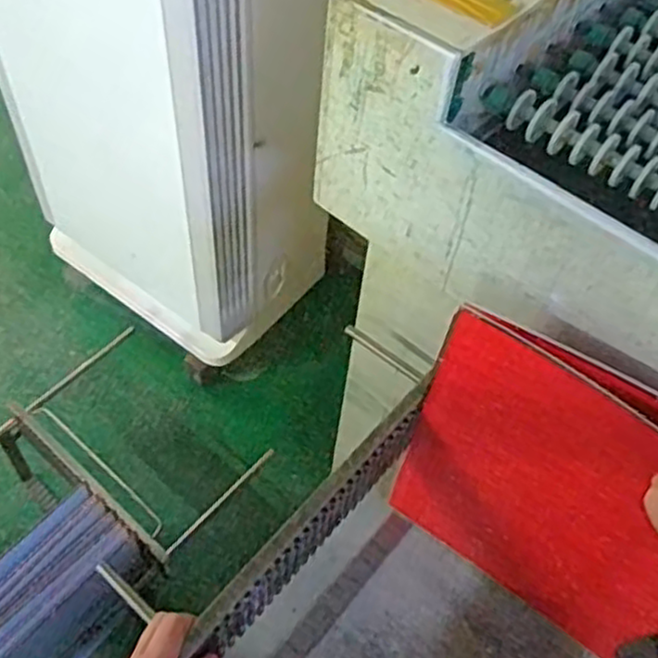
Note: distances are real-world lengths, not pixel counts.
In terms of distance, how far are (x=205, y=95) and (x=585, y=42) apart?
0.525 metres

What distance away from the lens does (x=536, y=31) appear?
0.723m

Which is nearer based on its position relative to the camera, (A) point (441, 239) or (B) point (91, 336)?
(A) point (441, 239)

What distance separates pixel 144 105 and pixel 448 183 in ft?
2.987

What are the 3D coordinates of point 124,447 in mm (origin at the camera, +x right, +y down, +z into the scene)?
(-450, 258, 1575)

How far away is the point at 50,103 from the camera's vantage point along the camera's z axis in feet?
4.735

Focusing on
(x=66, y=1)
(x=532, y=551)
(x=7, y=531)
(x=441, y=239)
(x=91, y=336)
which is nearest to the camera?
(x=441, y=239)

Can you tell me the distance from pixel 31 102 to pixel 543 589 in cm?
128.3

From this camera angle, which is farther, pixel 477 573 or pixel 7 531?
pixel 7 531

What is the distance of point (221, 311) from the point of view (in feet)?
4.780

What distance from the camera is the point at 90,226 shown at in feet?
5.145

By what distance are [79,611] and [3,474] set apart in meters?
0.453

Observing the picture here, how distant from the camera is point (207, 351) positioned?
1.627 metres

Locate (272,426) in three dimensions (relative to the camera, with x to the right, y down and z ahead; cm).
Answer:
(-12.9, 21.8, 163.7)

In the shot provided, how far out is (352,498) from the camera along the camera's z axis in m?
0.764

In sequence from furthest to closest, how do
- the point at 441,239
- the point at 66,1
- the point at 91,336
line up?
1. the point at 91,336
2. the point at 66,1
3. the point at 441,239

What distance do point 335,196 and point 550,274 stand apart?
0.865ft

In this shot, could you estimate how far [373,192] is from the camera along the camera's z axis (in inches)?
30.79

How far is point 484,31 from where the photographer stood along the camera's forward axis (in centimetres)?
63.0

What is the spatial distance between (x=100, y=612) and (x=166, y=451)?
0.419 metres

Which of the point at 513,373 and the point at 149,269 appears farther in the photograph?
the point at 149,269

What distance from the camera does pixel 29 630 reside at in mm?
1101

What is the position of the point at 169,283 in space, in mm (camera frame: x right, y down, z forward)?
(-352, -101, 1565)
